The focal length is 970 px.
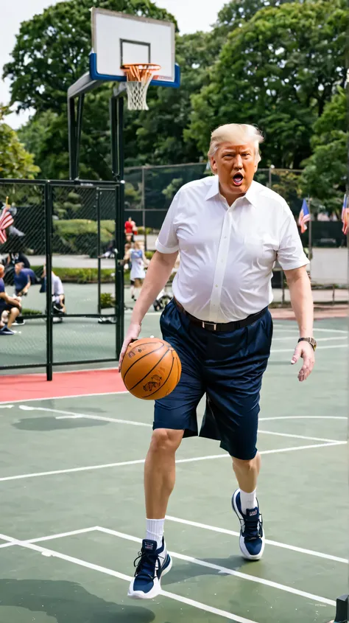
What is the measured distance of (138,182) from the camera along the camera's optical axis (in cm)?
3144

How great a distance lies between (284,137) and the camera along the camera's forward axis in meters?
46.7

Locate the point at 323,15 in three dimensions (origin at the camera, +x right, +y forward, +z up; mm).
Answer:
(7389, 47938, 14631)

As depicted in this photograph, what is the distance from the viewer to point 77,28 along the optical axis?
5922cm

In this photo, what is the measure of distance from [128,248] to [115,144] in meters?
14.1

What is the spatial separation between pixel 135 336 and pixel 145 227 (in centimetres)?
2715

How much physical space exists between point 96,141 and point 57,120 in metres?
2.57

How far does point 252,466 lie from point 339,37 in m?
43.9

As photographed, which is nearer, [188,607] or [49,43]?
[188,607]

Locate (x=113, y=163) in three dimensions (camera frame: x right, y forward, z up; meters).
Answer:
(-0.96, 15.03, 2.30)

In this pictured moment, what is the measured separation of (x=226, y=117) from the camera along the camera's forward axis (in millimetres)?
49000

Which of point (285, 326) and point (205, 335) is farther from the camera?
point (285, 326)

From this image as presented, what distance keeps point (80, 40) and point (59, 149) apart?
23.4ft

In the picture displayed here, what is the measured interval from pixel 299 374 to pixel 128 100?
415 inches

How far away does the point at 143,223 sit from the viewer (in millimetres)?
31922

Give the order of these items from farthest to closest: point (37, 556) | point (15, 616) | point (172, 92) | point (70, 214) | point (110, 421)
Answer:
point (172, 92) → point (70, 214) → point (110, 421) → point (37, 556) → point (15, 616)

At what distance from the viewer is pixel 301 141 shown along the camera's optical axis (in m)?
47.3

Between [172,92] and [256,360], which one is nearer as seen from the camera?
[256,360]

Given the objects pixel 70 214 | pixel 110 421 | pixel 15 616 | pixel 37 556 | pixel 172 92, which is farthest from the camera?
pixel 172 92

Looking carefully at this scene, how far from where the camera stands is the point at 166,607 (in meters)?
4.90

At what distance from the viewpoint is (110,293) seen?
27422 millimetres

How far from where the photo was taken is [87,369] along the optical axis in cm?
1491

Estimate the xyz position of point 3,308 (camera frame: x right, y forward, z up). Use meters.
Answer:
(-3.51, 19.86, 0.06)
